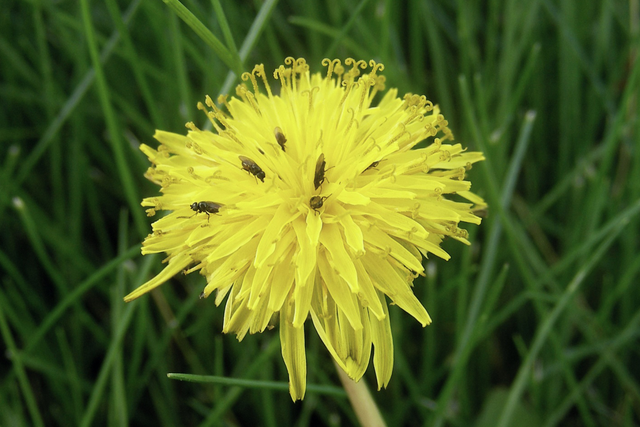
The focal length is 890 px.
Edge to edge, how wide is the yellow petal at (293, 355)? Reply in plain English.
Something like 0.1 inches.

If I'm looking through this camera, how far away is the yellow petal at (293, 355)? Reply in plain English.
I'd say 4.2 inches.

